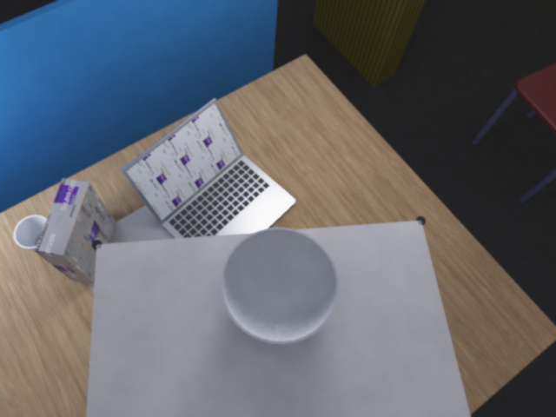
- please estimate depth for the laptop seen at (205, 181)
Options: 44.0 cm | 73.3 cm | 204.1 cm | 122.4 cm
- 122.4 cm
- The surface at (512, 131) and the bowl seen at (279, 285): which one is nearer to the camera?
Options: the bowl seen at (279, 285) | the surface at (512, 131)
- the bowl seen at (279, 285)
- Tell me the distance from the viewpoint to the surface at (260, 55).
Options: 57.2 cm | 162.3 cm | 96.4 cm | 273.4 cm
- 162.3 cm
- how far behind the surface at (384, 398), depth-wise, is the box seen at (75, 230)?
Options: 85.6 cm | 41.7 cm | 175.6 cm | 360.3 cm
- 41.7 cm
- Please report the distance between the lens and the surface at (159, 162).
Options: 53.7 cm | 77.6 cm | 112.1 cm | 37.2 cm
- 112.1 cm
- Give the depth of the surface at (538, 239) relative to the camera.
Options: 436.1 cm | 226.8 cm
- 226.8 cm
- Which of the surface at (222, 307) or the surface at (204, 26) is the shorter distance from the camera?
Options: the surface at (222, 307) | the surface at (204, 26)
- the surface at (222, 307)
